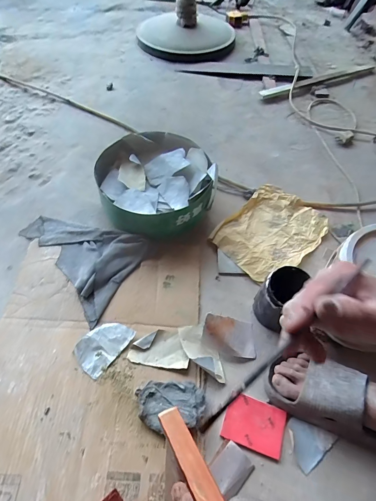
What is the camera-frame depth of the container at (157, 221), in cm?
73.4
